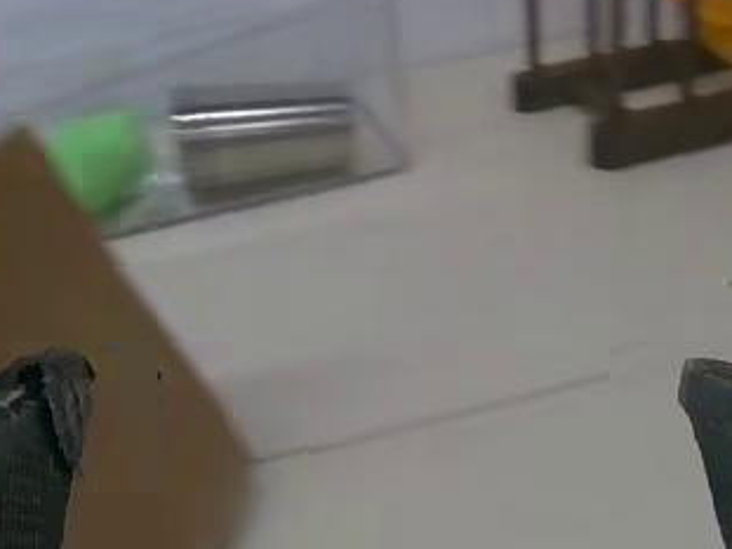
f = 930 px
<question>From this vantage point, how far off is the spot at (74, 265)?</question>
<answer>The spot at (74, 265) sits about 233 millimeters away.</answer>
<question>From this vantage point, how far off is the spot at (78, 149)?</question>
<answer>The spot at (78, 149) sits about 460 millimeters away.</answer>
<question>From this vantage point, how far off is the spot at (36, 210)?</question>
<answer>The spot at (36, 210) sits about 226 millimeters away.</answer>
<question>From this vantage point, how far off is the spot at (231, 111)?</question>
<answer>The spot at (231, 111) sits about 476 millimeters away.</answer>
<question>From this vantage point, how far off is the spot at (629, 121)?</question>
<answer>The spot at (629, 121) sits about 458 millimeters away.</answer>
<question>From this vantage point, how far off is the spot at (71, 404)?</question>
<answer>The spot at (71, 404) sits about 99 millimeters away.</answer>
